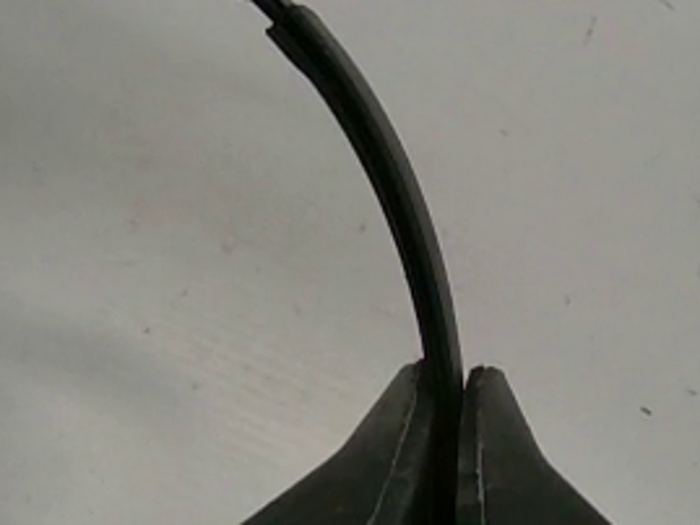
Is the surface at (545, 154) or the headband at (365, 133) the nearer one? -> The headband at (365, 133)
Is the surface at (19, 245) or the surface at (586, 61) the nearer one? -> The surface at (19, 245)
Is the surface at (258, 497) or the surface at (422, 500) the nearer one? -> The surface at (422, 500)
